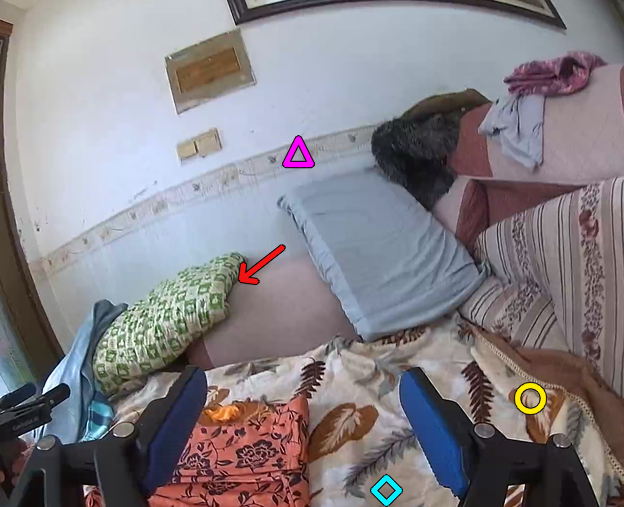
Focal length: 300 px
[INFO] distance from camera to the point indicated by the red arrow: 96.0 cm
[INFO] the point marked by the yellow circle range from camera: 32.8 cm
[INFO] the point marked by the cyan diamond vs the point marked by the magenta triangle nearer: The point marked by the cyan diamond
